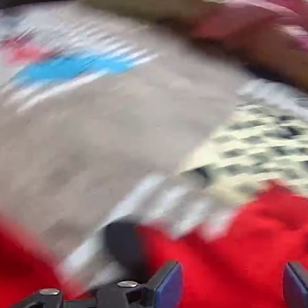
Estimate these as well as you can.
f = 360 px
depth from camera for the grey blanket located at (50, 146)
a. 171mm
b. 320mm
b

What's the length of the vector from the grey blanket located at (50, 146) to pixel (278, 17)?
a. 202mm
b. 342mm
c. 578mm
c

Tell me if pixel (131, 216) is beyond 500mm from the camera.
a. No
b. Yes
a

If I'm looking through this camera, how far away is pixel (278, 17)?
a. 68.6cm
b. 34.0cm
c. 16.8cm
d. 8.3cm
a

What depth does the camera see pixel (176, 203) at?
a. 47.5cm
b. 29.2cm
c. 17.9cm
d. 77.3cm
b

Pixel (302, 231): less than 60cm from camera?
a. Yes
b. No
a

